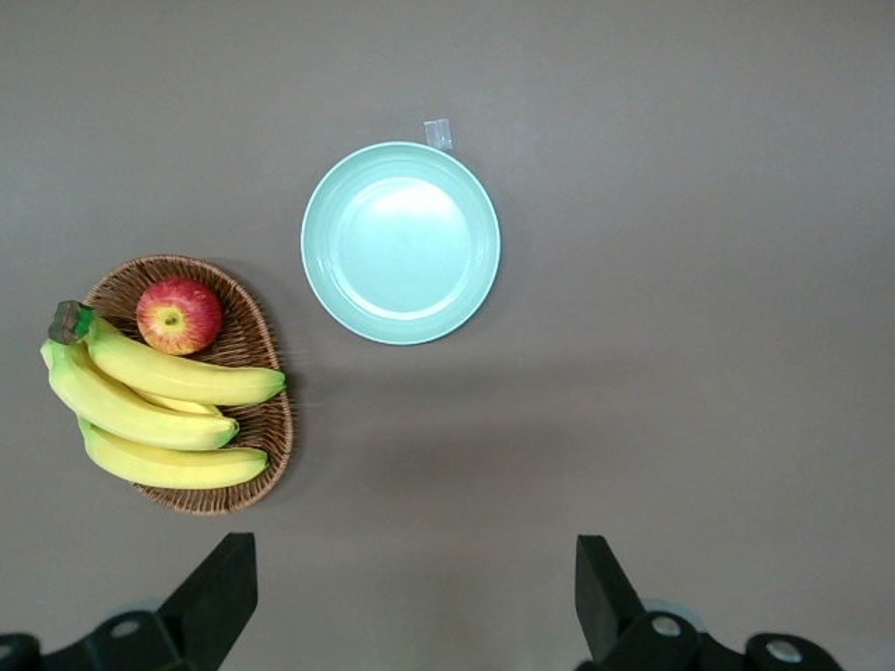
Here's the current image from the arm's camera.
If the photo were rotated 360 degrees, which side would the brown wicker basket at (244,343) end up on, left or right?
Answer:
left
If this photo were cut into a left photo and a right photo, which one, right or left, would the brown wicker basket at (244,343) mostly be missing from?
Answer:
right
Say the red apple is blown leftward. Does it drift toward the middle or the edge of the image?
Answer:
the edge
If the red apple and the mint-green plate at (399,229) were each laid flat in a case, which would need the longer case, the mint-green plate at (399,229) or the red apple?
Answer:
the mint-green plate
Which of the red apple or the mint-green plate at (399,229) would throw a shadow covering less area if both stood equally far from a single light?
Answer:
the red apple
